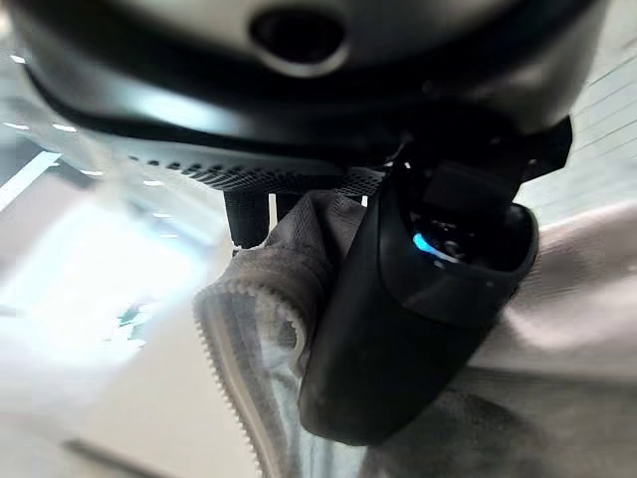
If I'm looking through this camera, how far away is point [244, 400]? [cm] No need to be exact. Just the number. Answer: 10
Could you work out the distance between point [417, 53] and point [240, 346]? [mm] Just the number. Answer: 84
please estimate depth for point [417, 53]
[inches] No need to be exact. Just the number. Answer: 2
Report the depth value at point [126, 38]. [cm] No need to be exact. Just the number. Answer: 4
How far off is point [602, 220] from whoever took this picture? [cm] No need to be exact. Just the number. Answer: 9
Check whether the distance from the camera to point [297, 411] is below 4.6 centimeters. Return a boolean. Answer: False
